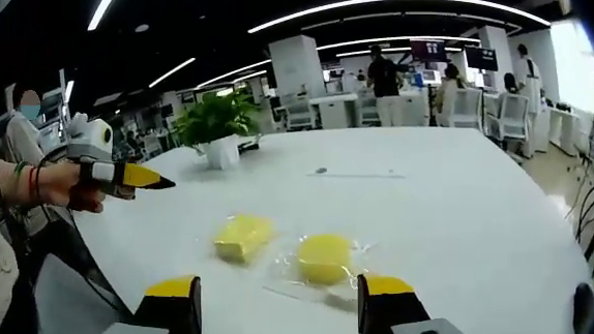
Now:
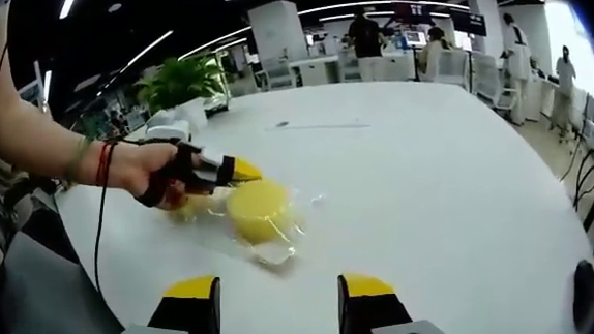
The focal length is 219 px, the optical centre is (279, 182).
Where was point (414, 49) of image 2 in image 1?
[429, 87]
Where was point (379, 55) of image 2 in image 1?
[396, 94]
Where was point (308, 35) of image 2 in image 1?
[325, 71]
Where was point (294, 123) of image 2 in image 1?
[331, 170]
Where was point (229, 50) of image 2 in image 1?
[247, 81]
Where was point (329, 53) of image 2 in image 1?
[346, 90]
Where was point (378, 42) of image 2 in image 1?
[395, 82]
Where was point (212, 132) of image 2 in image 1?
[247, 172]
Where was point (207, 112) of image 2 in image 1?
[239, 149]
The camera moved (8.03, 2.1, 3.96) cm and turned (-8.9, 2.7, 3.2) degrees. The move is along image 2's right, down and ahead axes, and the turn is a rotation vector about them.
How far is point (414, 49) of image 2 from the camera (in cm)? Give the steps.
Match in image 1: (429, 87)
Lens distortion: too large to triangulate
Estimated depth ≈ 229.9 cm
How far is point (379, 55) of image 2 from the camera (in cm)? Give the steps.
Match in image 1: (396, 94)
Lens distortion: too large to triangulate
Estimated depth ≈ 222.8 cm
